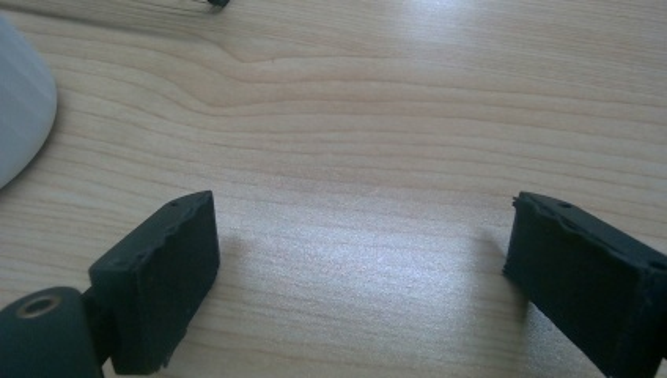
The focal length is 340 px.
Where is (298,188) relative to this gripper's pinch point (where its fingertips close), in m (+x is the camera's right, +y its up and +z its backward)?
(-0.020, 0.007, -0.001)

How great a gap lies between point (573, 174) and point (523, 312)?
5.4 cm

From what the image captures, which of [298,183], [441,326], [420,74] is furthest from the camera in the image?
[420,74]

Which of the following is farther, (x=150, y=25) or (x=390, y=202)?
(x=150, y=25)

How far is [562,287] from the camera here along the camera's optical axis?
0.07 m

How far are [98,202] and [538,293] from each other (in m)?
0.13

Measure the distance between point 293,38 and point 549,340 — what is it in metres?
0.14

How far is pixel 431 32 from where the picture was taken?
150 mm

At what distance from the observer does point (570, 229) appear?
0.07 m

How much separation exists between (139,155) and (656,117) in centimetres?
19.0

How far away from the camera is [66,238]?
105 mm

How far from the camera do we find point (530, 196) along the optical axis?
3.22 inches

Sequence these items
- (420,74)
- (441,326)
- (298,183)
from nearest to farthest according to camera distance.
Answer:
1. (441,326)
2. (298,183)
3. (420,74)

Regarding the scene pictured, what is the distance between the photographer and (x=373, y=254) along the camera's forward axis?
103mm

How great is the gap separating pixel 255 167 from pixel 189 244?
4.9 centimetres

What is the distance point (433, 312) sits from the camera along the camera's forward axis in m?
0.10

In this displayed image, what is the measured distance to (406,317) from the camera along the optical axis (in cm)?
9.5

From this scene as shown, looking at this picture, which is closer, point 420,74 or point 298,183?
point 298,183

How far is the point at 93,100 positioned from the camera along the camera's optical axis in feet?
0.43

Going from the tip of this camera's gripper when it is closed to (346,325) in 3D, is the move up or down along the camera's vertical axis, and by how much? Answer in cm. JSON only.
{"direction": "down", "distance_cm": 3.1}

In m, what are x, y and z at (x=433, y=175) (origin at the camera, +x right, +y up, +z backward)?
(0.034, 0.004, -0.116)

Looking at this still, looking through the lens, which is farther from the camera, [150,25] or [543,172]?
[150,25]

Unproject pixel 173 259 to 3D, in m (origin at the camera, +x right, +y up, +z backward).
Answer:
(-0.031, -0.014, -0.067)

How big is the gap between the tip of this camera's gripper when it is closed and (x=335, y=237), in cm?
1.3

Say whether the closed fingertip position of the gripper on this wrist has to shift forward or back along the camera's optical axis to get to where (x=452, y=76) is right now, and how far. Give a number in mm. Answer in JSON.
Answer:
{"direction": "forward", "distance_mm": 25}

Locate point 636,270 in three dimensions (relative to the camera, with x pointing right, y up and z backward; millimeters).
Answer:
(50, -13, -56)

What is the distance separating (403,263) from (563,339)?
0.153 ft
